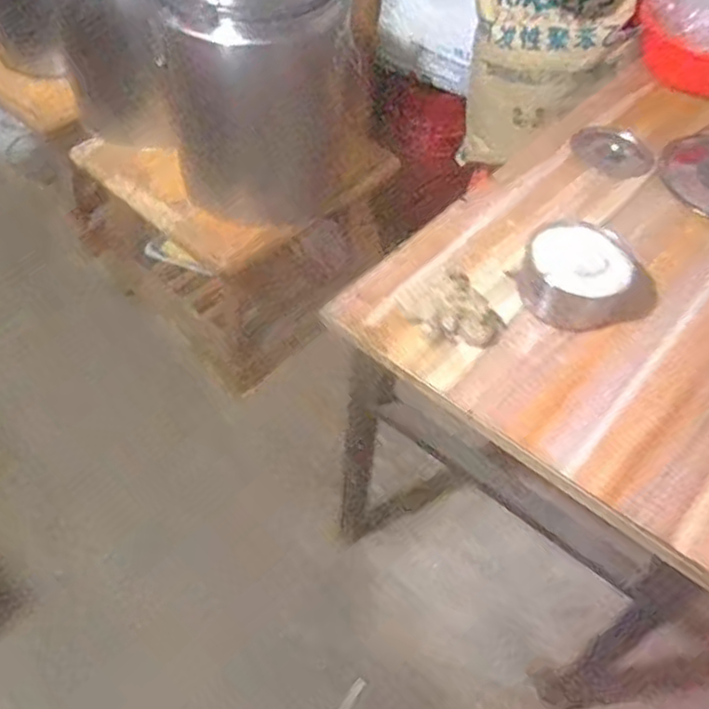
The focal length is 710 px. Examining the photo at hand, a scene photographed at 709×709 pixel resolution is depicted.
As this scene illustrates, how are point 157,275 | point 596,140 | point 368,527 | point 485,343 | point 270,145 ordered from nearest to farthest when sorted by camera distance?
point 485,343, point 596,140, point 270,145, point 368,527, point 157,275

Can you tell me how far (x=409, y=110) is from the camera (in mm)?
1901

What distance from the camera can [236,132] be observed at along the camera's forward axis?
54.03 inches

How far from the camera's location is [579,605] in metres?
1.395

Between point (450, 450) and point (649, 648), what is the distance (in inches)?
19.05

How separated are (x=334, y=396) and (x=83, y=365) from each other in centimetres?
59.2

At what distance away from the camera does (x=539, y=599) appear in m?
1.422

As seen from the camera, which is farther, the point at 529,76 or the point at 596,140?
the point at 529,76

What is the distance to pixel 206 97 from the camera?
1.339 metres

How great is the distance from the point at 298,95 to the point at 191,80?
7.70 inches

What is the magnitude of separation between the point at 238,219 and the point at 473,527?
80.6cm

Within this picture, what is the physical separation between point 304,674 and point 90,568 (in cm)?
50.9

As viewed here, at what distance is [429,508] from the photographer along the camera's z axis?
59.09 inches

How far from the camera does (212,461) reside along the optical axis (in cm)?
168.5

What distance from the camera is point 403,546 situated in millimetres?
1503

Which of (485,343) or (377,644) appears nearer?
(485,343)

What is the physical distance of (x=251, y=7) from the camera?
48.49 inches

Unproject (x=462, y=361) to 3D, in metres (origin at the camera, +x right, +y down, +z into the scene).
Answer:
(0.138, 0.009, 0.903)

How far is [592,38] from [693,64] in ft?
0.621

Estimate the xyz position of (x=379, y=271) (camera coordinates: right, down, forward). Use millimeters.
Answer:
(34, -115, 989)

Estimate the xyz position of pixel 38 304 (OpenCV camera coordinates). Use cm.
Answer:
(-75.1, -11.8, 171.2)

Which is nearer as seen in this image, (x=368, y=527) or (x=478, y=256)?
(x=478, y=256)

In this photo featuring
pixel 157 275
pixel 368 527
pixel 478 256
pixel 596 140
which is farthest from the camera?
pixel 157 275
